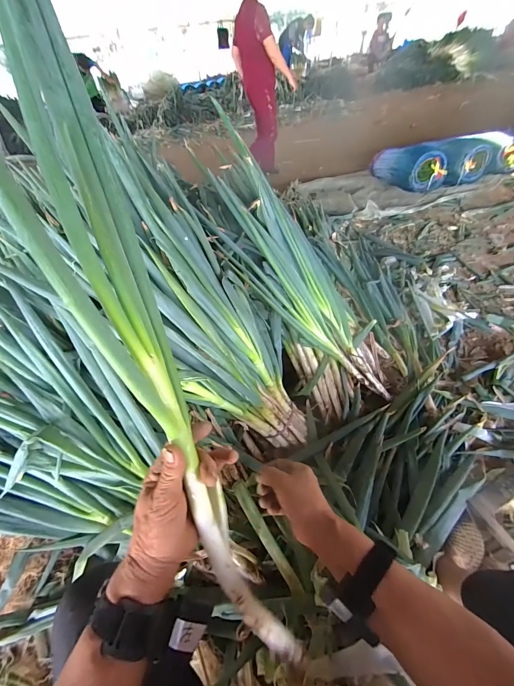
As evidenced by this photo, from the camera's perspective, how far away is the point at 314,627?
0.510m

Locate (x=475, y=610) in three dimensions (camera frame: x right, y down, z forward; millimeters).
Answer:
(358, 438, 474)

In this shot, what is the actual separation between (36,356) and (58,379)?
0.060 m

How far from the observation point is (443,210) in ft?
6.486

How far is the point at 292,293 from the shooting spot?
0.892m

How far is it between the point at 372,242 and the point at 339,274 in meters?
0.781

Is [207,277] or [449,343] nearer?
[207,277]

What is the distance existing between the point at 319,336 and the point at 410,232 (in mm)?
1309

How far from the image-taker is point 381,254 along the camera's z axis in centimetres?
168.8

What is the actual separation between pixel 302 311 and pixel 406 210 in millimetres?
1649

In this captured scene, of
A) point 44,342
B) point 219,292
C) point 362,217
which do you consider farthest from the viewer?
point 362,217

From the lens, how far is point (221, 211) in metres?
0.894

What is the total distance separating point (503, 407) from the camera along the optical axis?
0.980 meters

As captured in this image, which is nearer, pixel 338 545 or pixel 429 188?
pixel 338 545

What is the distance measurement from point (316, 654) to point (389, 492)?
15.40 inches

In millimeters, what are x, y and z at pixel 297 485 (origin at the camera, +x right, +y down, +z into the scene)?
(51, 180, 367)

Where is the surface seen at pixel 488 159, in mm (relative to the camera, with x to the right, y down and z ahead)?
(1619, -1279, 2018)

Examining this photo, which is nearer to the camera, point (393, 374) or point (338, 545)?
point (338, 545)

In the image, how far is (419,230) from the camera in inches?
70.33

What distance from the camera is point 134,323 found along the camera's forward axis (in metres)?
0.262

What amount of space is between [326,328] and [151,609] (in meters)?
0.819

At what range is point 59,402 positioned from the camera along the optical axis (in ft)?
1.880

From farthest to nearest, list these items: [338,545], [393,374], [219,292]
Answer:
[393,374]
[219,292]
[338,545]
